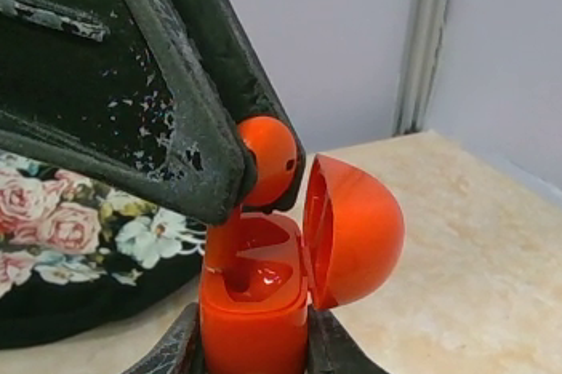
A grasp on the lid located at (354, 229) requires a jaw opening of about two centimetres.
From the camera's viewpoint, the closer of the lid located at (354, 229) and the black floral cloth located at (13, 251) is the lid.
